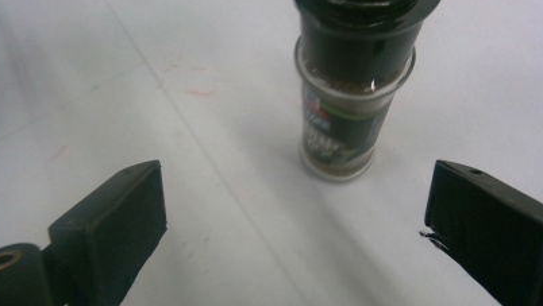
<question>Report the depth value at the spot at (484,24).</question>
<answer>8.1in.</answer>
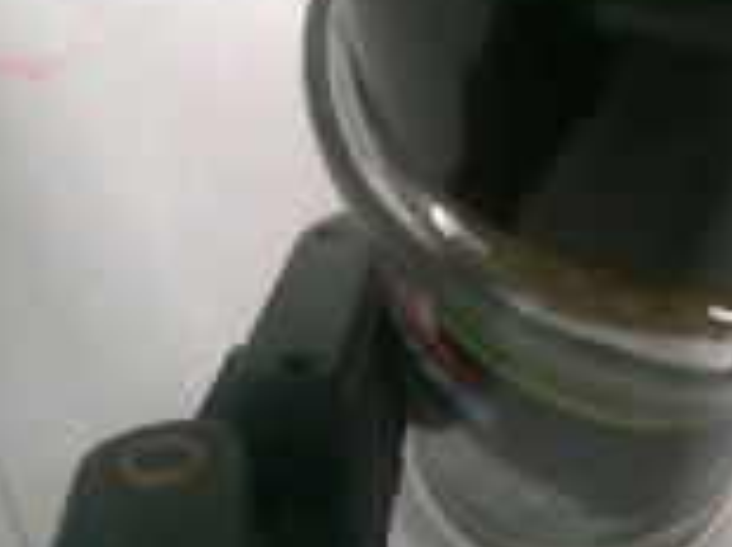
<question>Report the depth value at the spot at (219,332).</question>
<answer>5.4in.</answer>
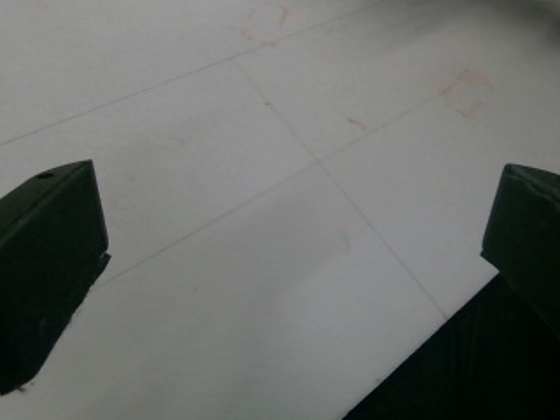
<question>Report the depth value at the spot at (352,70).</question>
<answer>10.2in.</answer>
